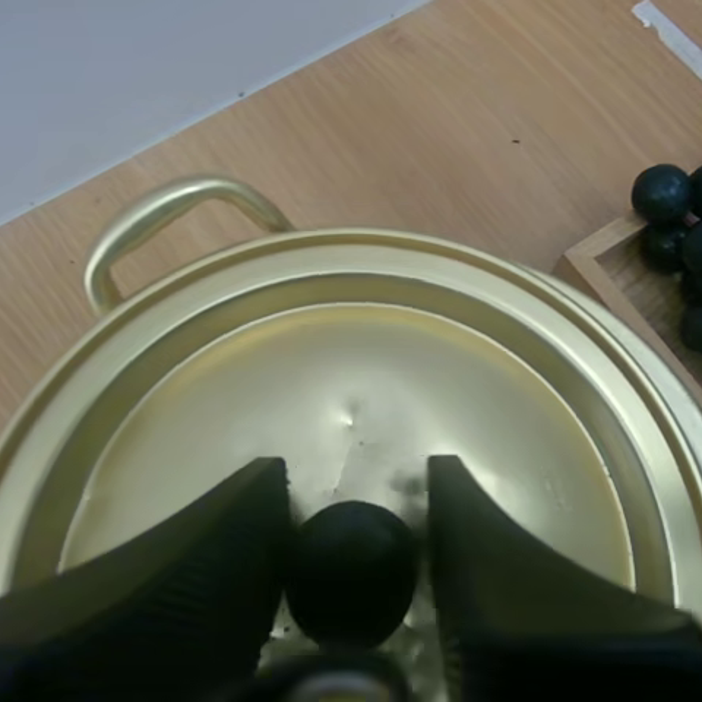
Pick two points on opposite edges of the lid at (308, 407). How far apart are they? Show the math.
Real size ≈ 15.2 cm
Edges: (36, 390), (681, 432)
Apparent size = √((681 − 36)² + (432 − 390)²) = 646 px
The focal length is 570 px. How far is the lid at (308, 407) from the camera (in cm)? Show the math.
Distance = focal length × real size / apparent size = 570 × 15.2 / 646 = 13.4 cm
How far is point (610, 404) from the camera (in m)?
0.14
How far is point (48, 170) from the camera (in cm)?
23.4
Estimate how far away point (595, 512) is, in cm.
13.5
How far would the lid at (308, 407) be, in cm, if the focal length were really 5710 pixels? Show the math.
Distance = focal length × real size / apparent size = 5710 × 15.2 / 646 = 134.4 cm
